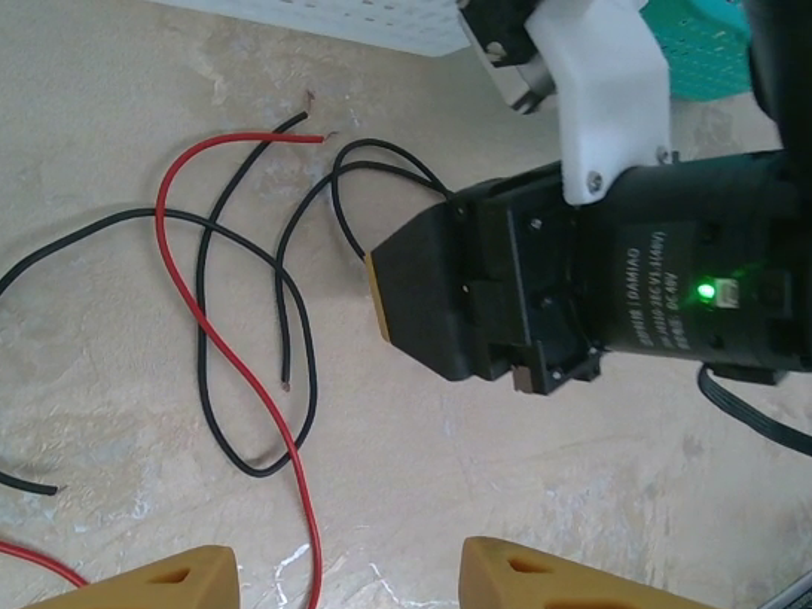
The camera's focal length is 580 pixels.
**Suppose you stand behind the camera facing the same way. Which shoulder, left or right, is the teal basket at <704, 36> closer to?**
Right.

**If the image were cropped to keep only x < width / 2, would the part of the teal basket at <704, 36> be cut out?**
Yes.

